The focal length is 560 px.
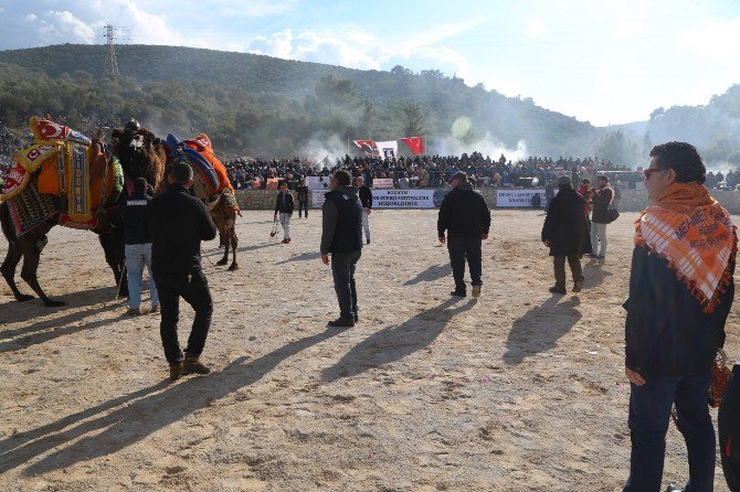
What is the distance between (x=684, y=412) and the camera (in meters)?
2.84

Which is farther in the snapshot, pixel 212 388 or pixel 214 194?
pixel 214 194

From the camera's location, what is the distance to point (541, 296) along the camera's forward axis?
27.4 ft

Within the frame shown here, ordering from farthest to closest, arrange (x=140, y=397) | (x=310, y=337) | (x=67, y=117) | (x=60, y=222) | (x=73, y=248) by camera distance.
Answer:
(x=67, y=117) > (x=73, y=248) > (x=60, y=222) > (x=310, y=337) > (x=140, y=397)

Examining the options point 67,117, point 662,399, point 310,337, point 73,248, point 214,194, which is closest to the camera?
point 662,399

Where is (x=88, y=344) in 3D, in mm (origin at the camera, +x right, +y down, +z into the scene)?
(-3051, 1073, 6078)

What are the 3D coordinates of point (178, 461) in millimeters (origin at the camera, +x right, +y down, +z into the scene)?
(-1236, 1392, 3611)

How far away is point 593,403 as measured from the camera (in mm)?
4512

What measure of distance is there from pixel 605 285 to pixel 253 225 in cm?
1270

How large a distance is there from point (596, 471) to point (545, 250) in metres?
9.74

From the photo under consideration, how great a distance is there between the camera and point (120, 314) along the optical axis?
7.30 metres

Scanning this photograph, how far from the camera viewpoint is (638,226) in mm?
2814

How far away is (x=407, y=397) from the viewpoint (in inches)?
182

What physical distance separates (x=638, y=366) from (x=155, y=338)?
16.9 ft

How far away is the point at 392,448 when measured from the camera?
12.4ft

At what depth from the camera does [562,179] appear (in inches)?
337

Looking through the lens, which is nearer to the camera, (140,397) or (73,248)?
(140,397)

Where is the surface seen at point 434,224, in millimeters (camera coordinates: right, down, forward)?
(2203, -734, 19094)

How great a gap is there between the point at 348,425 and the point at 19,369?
342 cm

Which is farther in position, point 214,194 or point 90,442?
point 214,194

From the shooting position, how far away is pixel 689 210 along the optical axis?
8.84 feet

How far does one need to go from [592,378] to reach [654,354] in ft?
8.30

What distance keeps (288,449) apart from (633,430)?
2132mm
